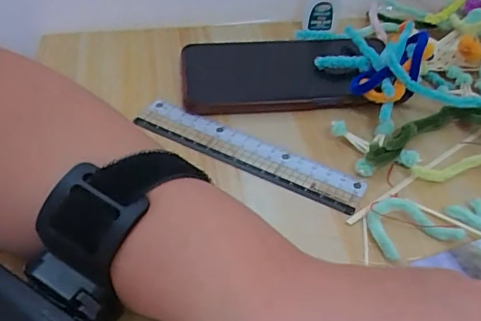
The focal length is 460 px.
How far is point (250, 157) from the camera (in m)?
0.297
